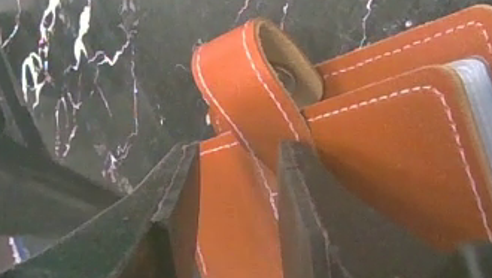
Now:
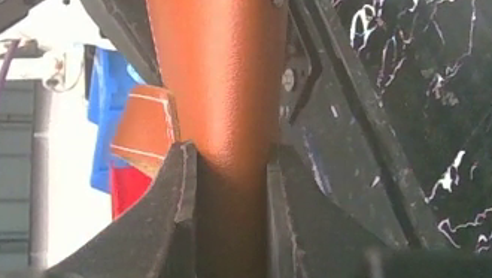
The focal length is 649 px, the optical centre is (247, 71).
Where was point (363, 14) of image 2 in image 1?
[30, 64]
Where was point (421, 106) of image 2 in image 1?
[99, 189]
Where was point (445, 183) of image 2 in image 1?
out of view
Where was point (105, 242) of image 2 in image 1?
on the gripper
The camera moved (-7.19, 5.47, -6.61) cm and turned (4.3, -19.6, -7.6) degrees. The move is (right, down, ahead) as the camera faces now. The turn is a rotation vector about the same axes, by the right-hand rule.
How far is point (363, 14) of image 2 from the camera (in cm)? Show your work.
Same point in image 1: (30, 64)
Lens distortion: small
With the camera's turn undone = (30, 64) rotated by (-4.3, 19.6, 7.6) degrees = (258, 99)
Parallax in x = 258 - 363 = -105 px
Pixels from centre = 258 - 247 = 11 px
Depth = (focal length × move right - pixels from centre × move ahead) / parallax = (649 × (-7.19) - 11 × (-6.61)) / (-105) = (-4666.31 - (-72.71)) / (-105) = -4593.6 / (-105) = 43.7 cm
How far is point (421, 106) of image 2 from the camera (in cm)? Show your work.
Same point in image 1: (99, 189)
Lens distortion: small
With the camera's turn undone = (99, 189) rotated by (-4.3, 19.6, 7.6) degrees = (305, 231)
Parallax in y = 231 - 106 = 125 px
Pixels from centre = 231 - 71 = 160 px
Depth = (focal length × move down - pixels from centre × move ahead) / parallax = (649 × 5.47 - 160 × (-6.61)) / 125 = (3550.03 - (-1057.6)) / 125 = 4607.63 / 125 = 36.9 cm
